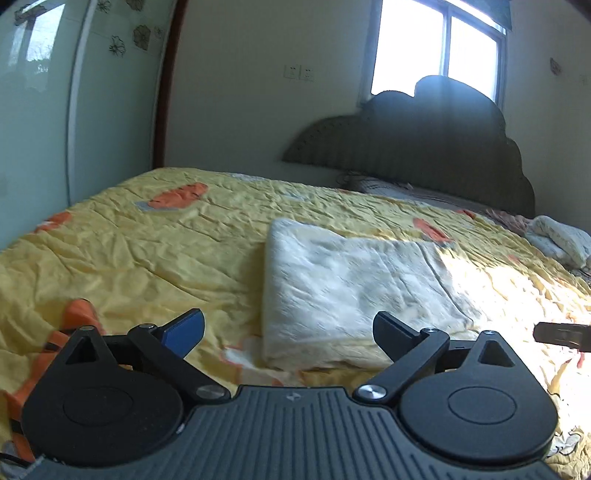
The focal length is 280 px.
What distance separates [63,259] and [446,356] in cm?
40.8

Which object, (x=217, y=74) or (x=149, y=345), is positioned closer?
(x=149, y=345)

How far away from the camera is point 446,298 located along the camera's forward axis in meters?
0.313

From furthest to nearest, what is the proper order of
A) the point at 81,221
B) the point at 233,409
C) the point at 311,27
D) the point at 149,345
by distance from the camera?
1. the point at 311,27
2. the point at 81,221
3. the point at 149,345
4. the point at 233,409

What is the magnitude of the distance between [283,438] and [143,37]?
5.200ft

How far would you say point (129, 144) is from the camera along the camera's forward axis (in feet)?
3.770

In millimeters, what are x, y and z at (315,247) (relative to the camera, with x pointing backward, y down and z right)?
(-378, 0, 32)

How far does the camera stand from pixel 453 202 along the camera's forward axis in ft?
4.834

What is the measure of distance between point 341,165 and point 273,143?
0.417 m

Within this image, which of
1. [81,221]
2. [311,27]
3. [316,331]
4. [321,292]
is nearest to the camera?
[316,331]

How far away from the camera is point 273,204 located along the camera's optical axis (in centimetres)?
63.6

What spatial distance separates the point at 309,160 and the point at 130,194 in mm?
1164

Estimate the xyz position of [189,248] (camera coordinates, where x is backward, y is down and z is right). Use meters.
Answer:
(-0.376, 0.003, -0.147)

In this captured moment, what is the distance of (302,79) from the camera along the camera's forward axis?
4.531 ft

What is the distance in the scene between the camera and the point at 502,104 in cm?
139.7

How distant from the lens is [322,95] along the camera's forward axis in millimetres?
1424

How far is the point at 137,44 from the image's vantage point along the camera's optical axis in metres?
0.899

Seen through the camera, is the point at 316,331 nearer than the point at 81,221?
Yes

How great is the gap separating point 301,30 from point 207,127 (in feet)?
2.699

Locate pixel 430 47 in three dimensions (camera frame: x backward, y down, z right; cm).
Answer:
(-130.1, -132.8, 92.1)

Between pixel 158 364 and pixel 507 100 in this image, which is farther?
pixel 507 100

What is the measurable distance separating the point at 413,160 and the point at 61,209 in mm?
1800

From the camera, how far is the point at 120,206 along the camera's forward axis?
45.9cm
